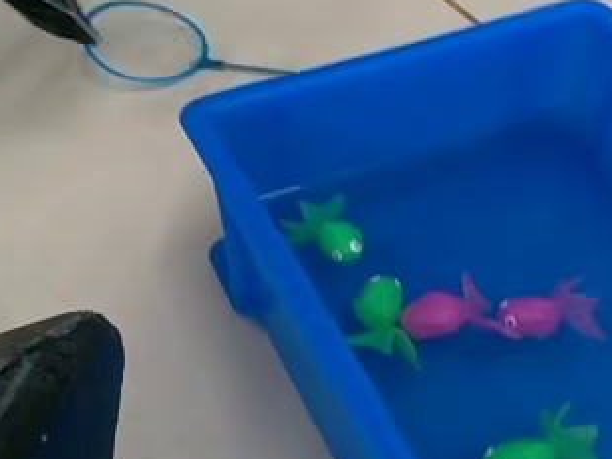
### Which is the closer of the two, the spot at pixel column 146, row 40 or the spot at pixel column 489, row 308?
The spot at pixel column 489, row 308

### How far back from the lens is the spot at pixel column 44, row 344? Report lengths in centimeters.
8.0 centimetres

### What distance is the spot at pixel column 340, row 406 from the camera at? Report lengths in centimeters.
20.0 centimetres

### From the spot at pixel column 583, row 273, how far is the spot at pixel column 489, row 308? Report lengths in centimeters.
4.2 centimetres

### Tell me the distance from the camera to the spot at pixel column 583, row 273. Report lengths in centimeters.
30.1 centimetres

### Of the two, the spot at pixel column 229, row 44 and the spot at pixel column 581, row 283, which one is farther back?
The spot at pixel column 229, row 44

### How far from the spot at pixel column 44, row 344 is the spot at pixel column 340, row 406? Report lengths in centimeters.
13.0 centimetres

